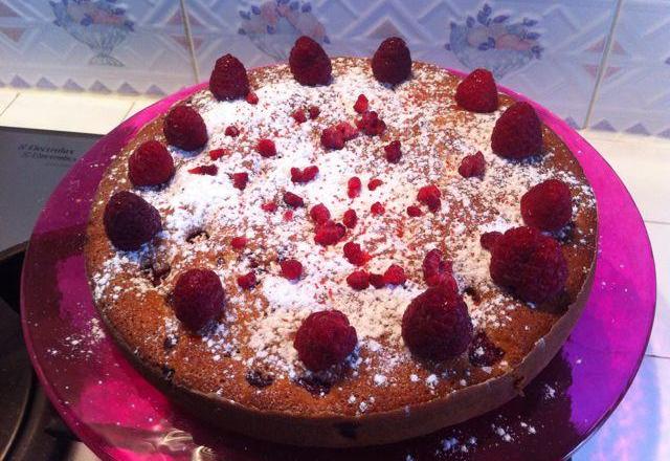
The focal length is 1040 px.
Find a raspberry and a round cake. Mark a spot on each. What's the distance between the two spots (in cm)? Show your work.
Raspberry: at (529, 264), depth ≈ 40.7 cm
Round cake: at (340, 247), depth ≈ 44.3 cm
Offset in the image plane ≈ 7.4 cm
Depth offset = 44.3 - 40.7 = 3.6 cm
Straight-line distance = sqrt(offset in the image plane^2 + depth offset^2) = sqrt(7.4^2 + 3.6^2) = 8.2 cm
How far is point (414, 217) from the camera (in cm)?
45.2
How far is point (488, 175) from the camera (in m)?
0.466
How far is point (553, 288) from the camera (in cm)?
40.9
